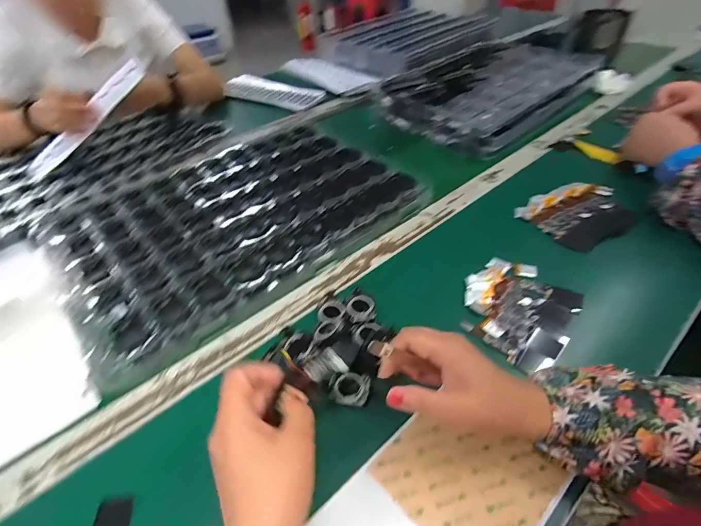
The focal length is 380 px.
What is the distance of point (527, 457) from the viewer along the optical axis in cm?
32.7

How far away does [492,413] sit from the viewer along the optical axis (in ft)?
0.922

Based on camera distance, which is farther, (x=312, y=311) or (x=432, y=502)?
(x=312, y=311)

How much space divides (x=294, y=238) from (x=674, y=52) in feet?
3.562

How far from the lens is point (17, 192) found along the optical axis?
0.669 metres

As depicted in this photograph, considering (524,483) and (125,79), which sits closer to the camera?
(524,483)

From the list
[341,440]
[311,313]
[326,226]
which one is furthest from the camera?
[326,226]

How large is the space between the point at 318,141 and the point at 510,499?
0.612 m

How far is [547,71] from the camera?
0.813m

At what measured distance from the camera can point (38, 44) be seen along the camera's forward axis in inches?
31.27

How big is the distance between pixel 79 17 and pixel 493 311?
40.10 inches

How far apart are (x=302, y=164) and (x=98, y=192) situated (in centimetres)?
36.6

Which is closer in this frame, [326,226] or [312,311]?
[312,311]

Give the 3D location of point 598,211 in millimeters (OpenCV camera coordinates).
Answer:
(354, -73, 547)

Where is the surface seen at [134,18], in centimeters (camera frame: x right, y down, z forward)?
(-49.5, -55.9, 87.8)

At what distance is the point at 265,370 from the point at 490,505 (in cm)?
20.9

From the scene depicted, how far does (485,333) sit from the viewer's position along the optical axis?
16.62 inches

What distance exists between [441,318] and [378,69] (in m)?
0.874

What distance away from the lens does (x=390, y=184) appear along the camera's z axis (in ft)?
1.929

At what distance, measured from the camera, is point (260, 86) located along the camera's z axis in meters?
1.020

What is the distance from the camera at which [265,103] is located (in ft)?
3.103

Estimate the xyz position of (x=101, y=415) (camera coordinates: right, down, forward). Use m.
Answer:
(-0.243, 0.149, 0.374)

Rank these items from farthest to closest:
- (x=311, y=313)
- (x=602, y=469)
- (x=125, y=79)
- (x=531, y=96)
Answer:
(x=531, y=96)
(x=125, y=79)
(x=311, y=313)
(x=602, y=469)
